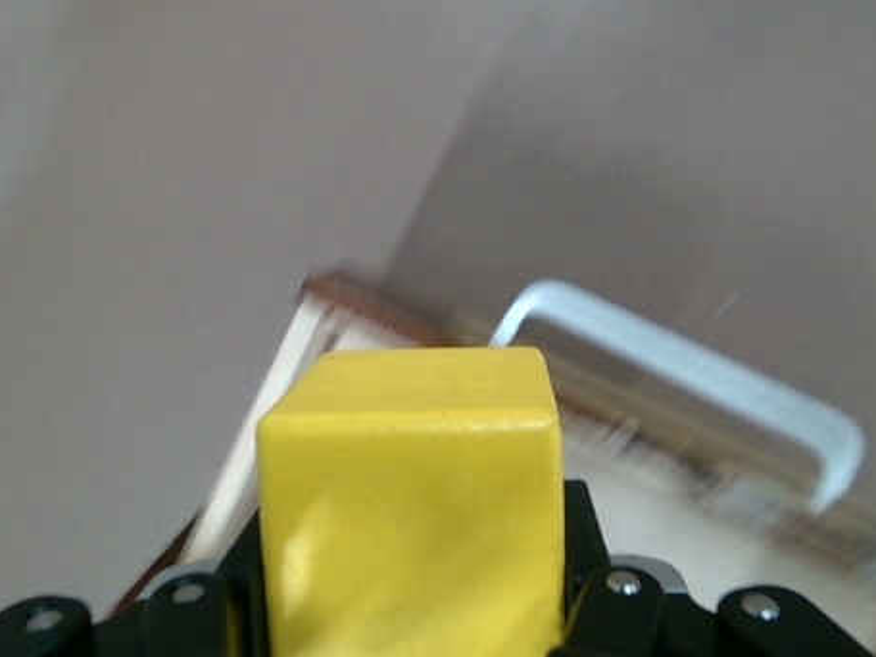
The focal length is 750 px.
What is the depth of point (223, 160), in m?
0.469
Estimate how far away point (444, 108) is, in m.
0.460
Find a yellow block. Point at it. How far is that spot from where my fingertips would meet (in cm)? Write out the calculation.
Where the fingertips would meet: at (428, 515), depth: about 16.4 cm
Yellow block: at (410, 463), depth: about 12.3 cm
Ahead = object depth - fingertip depth = 12.3 - 16.4 = -4.1 cm
Right of the fingertips: about 0.0 cm
Down from the fingertips: about -2.4 cm
Straight-line distance = sqrt(ahead^2 + right^2 + down^2) = sqrt((-4.1)^2 + 0.0^2 + (-2.4)^2) = 4.8 cm
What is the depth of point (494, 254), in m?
0.469
